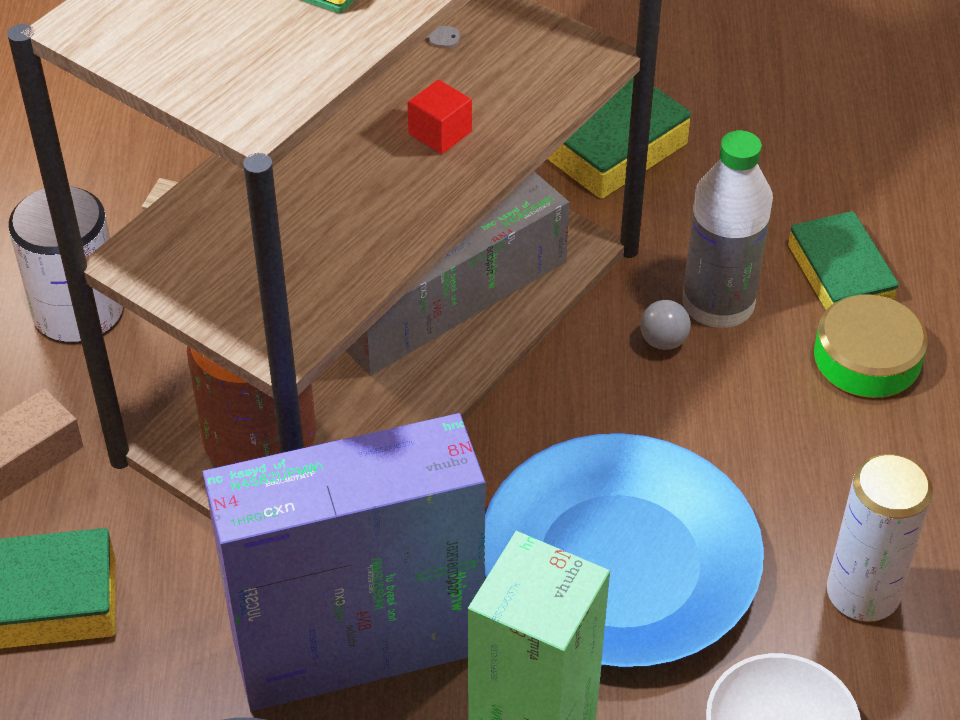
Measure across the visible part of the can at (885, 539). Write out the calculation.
True size ~ 5.1 cm
Endpoints: (841, 528), (916, 547)
Size in the image = sqrt((916 - 841)**2 + (547 - 528)**2) = 77 px
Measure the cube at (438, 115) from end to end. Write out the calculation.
True size ~ 4.9 cm
Endpoints: (411, 99), (468, 133)
Size in the image = sqrt((468 - 411)**2 + (133 - 99)**2) = 66 px
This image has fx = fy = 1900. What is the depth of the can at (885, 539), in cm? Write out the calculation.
Distance = focal length * true size / size in the image = 1900 * 5.1 / 77 = 125.8 cm
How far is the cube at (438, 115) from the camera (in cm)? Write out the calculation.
Distance = focal length * true size / size in the image = 1900 * 4.9 / 66 = 141.1 cm
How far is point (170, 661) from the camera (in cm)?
133.0
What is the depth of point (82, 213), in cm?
146.4
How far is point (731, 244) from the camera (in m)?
1.462
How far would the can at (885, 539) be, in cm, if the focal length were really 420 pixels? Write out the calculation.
Distance = focal length * true size / size in the image = 420 * 5.1 / 77 = 27.8 cm
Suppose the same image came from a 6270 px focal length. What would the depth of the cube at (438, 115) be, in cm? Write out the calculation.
Distance = focal length * true size / size in the image = 6270 * 4.9 / 66 = 465.5 cm
